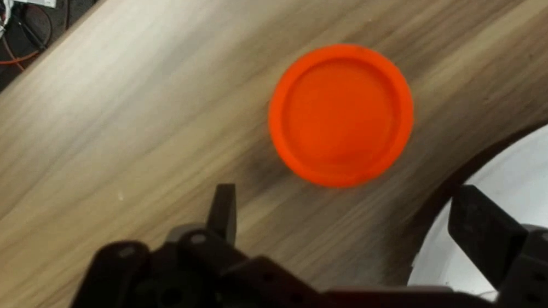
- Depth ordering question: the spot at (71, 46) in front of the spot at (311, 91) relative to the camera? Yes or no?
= no
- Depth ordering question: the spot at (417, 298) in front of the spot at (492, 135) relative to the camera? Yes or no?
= yes
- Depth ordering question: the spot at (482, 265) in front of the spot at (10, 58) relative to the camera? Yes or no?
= yes
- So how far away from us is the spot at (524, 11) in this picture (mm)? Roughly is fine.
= 184
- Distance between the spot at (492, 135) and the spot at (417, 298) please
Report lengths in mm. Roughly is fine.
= 138
